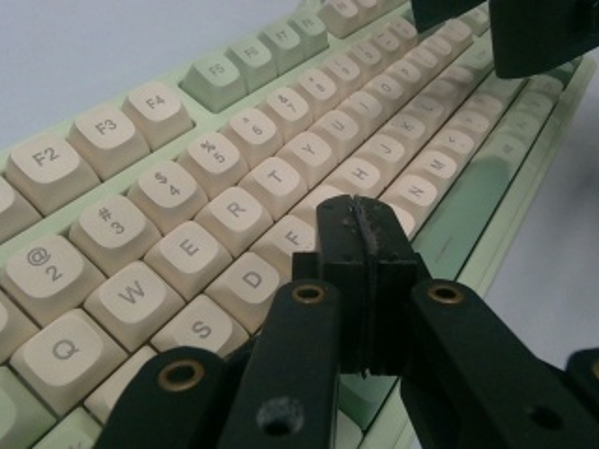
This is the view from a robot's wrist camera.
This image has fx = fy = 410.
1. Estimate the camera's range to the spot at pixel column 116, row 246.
10.6 cm from the camera.
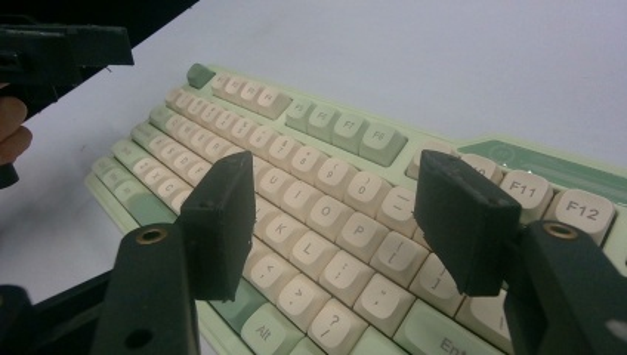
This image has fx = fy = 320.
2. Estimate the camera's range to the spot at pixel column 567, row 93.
18.8 cm from the camera.
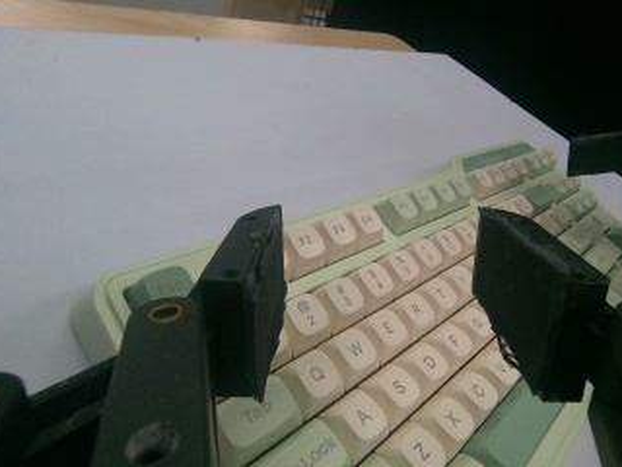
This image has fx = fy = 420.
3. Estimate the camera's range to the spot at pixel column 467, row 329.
17.4 cm from the camera.
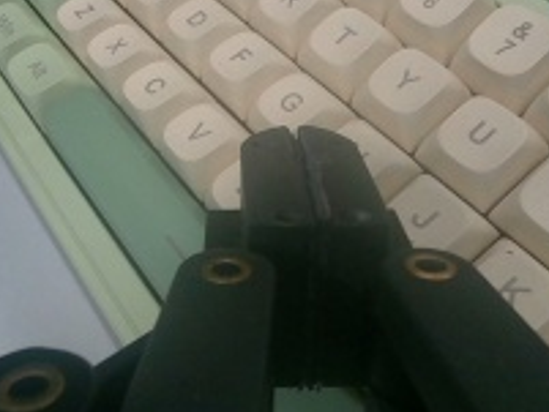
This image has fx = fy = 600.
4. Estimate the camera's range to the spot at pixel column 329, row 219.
7.8 cm from the camera.
